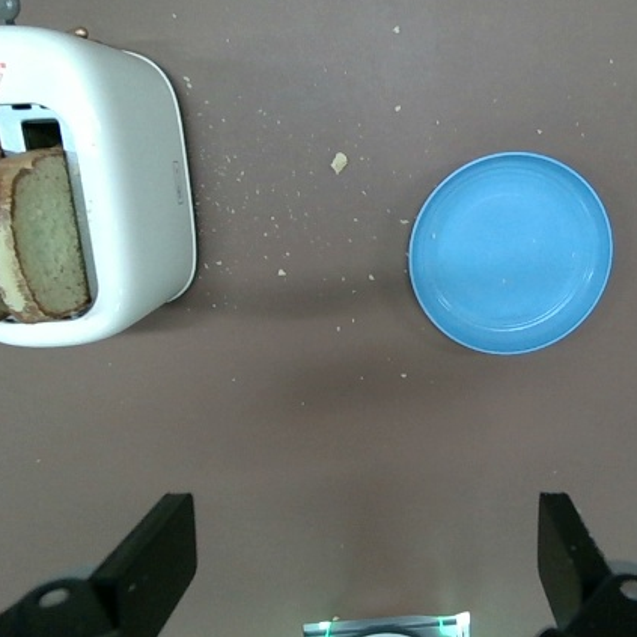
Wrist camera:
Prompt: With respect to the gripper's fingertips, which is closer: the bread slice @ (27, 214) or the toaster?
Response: the bread slice

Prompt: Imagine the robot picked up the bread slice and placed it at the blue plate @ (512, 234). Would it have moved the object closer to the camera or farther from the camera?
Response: farther

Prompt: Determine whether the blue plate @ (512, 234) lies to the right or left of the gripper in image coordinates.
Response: right

